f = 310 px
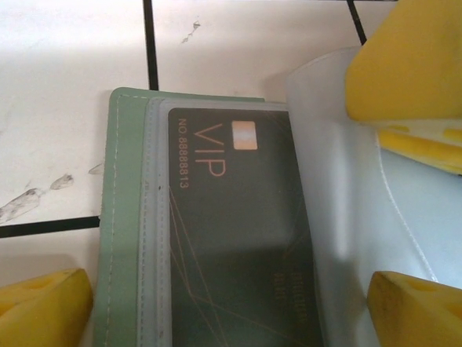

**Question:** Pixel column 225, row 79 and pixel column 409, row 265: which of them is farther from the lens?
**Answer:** pixel column 225, row 79

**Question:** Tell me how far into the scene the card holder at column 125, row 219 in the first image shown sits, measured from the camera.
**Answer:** 3.7 inches

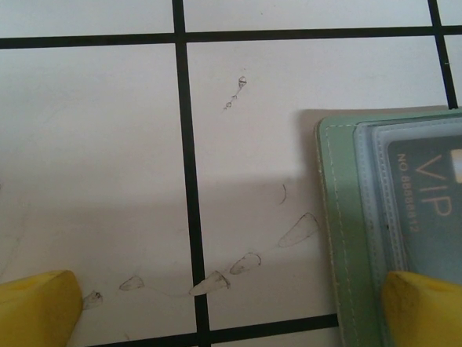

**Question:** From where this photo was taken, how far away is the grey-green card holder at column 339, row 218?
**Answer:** 3.9 inches

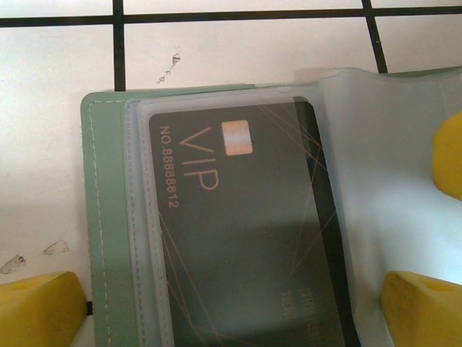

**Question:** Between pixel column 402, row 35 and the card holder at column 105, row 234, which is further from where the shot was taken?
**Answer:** pixel column 402, row 35

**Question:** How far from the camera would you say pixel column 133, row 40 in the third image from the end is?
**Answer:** 5.0 inches

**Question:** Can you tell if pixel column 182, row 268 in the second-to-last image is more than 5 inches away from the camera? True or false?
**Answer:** false

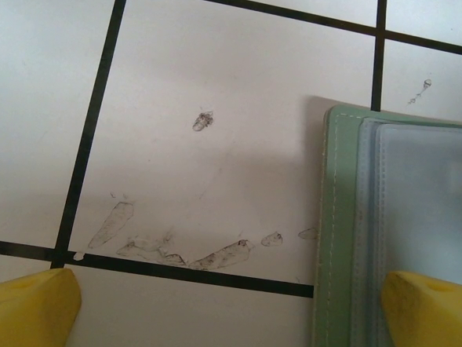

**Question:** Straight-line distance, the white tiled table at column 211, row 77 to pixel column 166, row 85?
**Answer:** 0.6 inches

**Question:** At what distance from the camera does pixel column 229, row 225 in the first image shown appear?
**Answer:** 3.9 inches

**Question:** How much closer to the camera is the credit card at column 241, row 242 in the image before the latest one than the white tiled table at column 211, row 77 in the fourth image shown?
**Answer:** 0.8 inches

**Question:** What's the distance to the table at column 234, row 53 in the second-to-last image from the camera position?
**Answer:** 4.6 inches

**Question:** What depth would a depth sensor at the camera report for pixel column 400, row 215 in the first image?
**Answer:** 4.3 inches

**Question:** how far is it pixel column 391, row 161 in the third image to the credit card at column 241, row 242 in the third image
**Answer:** 2.2 inches

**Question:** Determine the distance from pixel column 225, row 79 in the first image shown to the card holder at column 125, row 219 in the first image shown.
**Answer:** 2.8 inches

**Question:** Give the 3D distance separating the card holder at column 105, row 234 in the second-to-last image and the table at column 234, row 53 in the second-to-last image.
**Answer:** 3.1 inches

